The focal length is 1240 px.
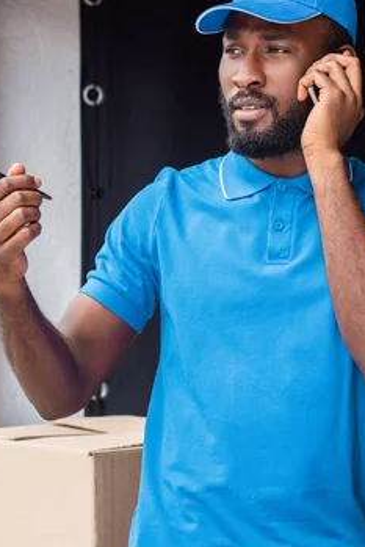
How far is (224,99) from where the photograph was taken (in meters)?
1.52

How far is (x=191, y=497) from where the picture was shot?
4.41ft

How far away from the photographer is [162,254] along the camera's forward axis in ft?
4.87

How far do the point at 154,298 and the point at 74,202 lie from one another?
123cm

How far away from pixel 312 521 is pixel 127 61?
5.30 ft

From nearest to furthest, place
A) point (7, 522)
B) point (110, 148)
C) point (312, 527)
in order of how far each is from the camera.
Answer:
point (312, 527) → point (7, 522) → point (110, 148)

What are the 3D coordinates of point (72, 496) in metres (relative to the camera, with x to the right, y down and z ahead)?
(-0.15, 0.31, 1.71)

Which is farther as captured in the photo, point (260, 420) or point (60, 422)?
point (60, 422)

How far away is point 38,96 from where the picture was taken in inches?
109

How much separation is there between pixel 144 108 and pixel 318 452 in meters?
1.53

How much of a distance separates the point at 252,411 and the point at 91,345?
274 millimetres

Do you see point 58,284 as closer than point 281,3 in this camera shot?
No

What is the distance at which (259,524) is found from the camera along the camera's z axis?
4.31ft

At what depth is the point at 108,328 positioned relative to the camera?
60.8 inches

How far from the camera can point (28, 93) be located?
9.03 ft

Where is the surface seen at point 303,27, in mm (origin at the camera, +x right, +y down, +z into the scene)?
(149, -304, 1534)

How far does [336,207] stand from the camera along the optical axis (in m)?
1.35

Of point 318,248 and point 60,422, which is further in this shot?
point 60,422

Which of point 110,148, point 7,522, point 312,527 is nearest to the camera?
point 312,527

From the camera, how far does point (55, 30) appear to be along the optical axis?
9.13 feet

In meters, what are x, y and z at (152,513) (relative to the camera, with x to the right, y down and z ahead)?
(-0.03, 0.27, 1.37)

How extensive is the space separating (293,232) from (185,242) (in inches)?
5.2

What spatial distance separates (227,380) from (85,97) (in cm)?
147
